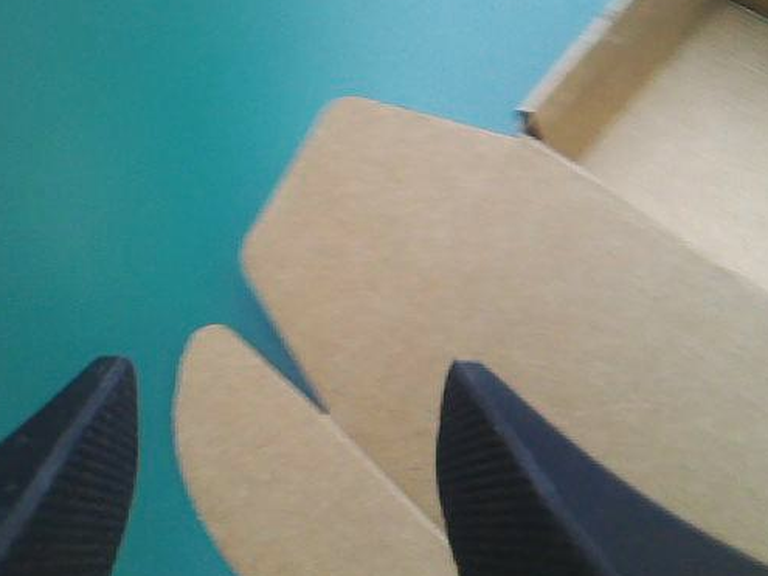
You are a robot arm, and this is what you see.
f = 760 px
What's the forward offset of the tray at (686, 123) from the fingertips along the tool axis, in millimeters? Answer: 314 millimeters.
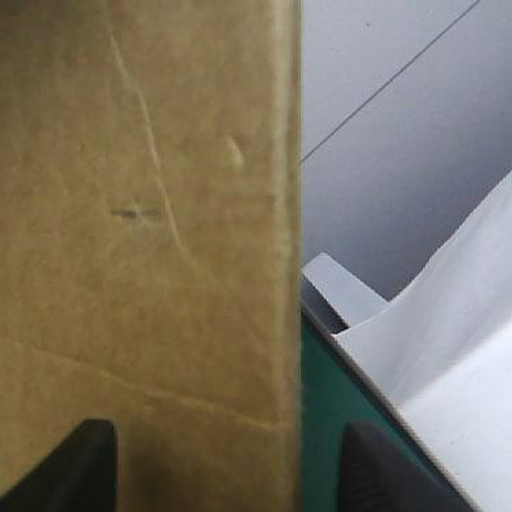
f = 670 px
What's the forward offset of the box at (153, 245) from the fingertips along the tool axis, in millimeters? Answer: 15 millimeters.
